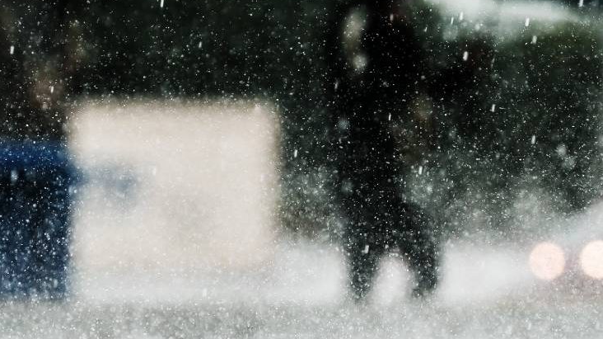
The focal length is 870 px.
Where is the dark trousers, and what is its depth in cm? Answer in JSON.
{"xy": [381, 221], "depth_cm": 446.6}
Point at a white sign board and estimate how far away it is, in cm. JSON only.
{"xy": [173, 187], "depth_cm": 449.2}
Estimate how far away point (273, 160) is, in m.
4.457
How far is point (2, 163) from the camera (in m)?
4.434
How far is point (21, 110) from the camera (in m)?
4.428
